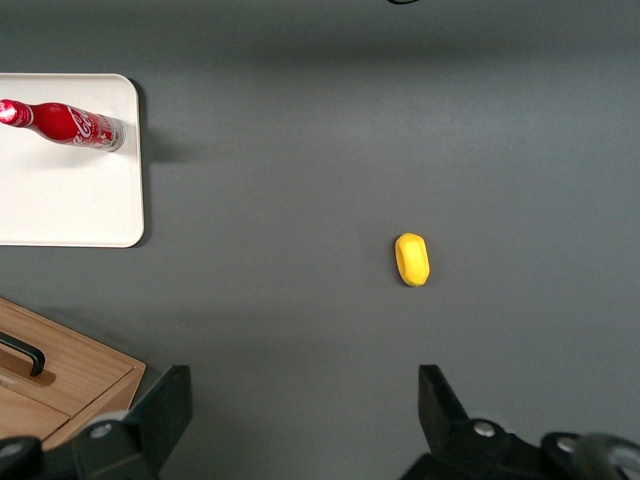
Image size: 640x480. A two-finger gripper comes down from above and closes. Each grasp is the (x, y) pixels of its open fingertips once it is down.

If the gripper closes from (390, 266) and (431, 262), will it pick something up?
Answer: Yes

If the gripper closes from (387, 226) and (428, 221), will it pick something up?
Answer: No

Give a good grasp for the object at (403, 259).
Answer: [[390, 261], [431, 254]]

